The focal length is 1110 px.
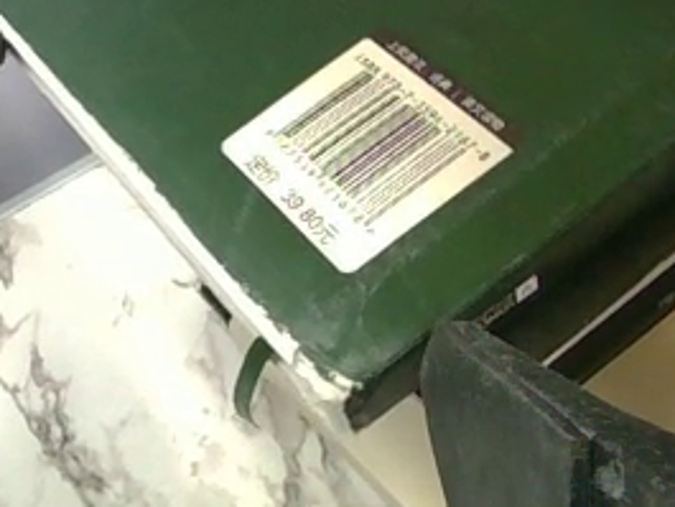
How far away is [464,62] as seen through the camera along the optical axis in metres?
0.180

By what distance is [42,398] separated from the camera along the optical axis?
1.640ft

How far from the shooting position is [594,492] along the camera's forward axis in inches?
3.93

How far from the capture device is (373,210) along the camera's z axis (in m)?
0.169

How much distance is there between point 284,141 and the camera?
0.178 metres

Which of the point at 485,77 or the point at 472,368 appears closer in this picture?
the point at 472,368

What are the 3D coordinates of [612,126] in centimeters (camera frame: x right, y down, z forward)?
(3.9, -1.9, 16.9)

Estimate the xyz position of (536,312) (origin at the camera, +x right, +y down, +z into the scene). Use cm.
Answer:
(2.9, 0.9, 17.2)

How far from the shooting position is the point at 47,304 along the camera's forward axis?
526 mm

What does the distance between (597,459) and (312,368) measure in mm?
64

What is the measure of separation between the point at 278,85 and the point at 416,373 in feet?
0.177

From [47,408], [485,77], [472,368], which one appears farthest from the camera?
[47,408]

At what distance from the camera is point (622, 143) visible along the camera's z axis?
167 mm

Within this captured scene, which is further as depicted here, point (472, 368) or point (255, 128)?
point (255, 128)

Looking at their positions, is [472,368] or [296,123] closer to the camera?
[472,368]

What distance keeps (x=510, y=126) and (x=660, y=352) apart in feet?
0.211

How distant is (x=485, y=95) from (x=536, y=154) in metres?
0.014

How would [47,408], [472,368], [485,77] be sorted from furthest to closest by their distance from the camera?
[47,408], [485,77], [472,368]

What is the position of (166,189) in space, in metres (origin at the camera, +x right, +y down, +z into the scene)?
(-0.028, -0.010, 0.178)

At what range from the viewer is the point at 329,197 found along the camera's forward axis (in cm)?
17.1

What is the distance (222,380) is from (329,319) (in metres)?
0.333

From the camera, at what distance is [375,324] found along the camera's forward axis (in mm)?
159

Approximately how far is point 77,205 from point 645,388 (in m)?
0.392
